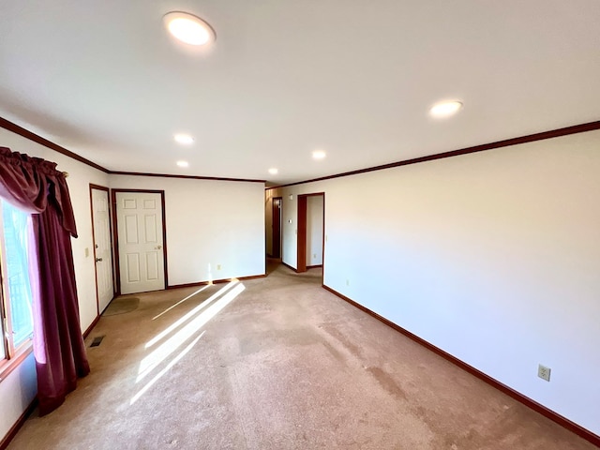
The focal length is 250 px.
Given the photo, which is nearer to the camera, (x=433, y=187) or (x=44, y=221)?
(x=44, y=221)

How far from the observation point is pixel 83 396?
2156 millimetres

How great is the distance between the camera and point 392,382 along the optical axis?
236 centimetres

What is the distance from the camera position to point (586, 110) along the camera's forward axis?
5.06 ft

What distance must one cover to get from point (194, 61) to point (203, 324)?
3299 millimetres

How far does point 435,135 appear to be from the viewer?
2104 millimetres

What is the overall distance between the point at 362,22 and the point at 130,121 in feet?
5.74

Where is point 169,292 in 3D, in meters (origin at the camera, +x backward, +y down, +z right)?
(-4.72, 1.29, -2.49)

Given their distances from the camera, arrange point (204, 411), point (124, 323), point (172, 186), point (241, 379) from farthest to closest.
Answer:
point (172, 186)
point (124, 323)
point (241, 379)
point (204, 411)

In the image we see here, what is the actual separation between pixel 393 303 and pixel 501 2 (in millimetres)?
3309

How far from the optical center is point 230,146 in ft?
8.32

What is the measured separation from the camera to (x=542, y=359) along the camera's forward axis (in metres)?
2.05

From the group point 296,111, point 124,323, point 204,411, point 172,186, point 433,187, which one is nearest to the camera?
point 296,111

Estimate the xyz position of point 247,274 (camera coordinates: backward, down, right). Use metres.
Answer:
(-5.69, 1.13, -1.21)

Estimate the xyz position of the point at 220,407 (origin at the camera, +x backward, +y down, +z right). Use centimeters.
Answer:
(-204, 150, -65)

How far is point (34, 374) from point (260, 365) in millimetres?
1888

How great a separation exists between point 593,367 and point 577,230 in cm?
100

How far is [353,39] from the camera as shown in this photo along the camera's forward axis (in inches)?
36.4

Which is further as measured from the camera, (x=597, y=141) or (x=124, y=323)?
(x=124, y=323)

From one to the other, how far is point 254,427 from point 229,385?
0.54 metres

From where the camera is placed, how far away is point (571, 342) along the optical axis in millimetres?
1902

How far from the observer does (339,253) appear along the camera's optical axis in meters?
4.61

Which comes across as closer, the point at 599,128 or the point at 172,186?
the point at 599,128
